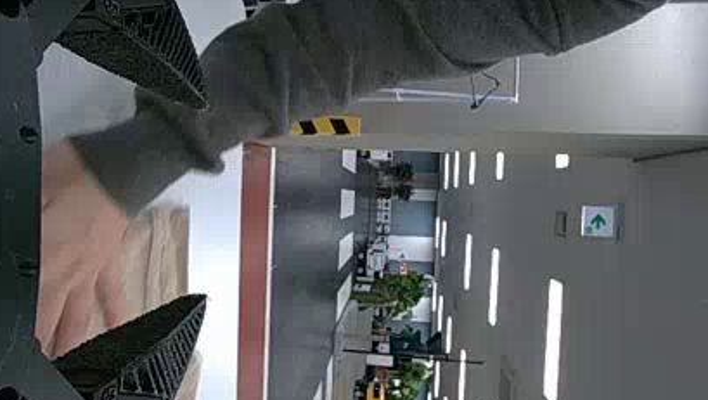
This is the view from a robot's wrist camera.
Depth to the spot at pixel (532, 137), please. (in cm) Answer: 211.6 centimeters
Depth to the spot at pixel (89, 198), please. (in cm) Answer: 25.6 centimeters
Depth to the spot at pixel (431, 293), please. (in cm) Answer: 843.8 centimeters
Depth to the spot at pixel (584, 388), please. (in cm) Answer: 319.9 centimeters
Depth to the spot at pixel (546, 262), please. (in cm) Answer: 419.0 centimeters
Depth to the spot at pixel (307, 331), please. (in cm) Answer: 447.2 centimeters
